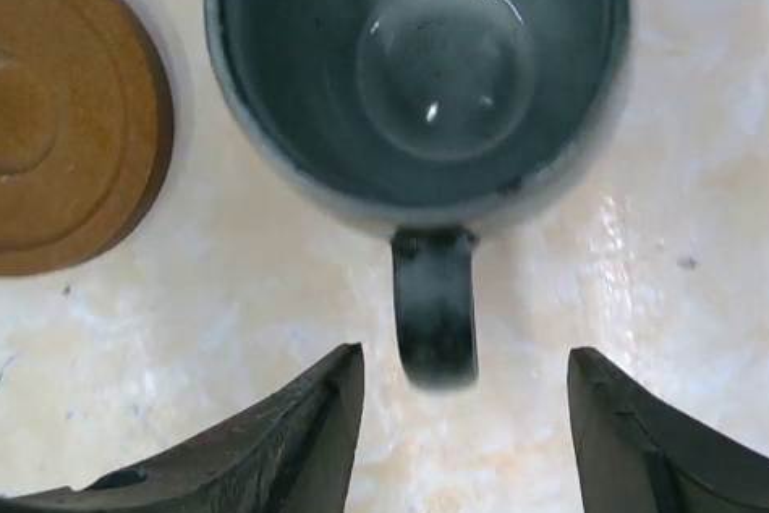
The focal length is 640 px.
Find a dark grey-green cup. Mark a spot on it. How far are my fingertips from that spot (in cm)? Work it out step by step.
Where the fingertips would meet: at (466, 355), depth: about 14.9 cm
Dark grey-green cup: at (420, 33), depth: about 18.9 cm
Ahead = object depth - fingertip depth = 18.9 - 14.9 = 4.0 cm
Right of the fingertips: about -1.5 cm
Down from the fingertips: about -9.1 cm
Straight-line distance = sqrt(ahead^2 + right^2 + down^2) = sqrt(4.0^2 + (-1.5)^2 + (-9.1)^2) = 10.1 cm
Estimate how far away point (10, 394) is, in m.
0.228
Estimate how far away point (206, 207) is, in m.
0.218
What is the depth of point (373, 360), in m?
0.226
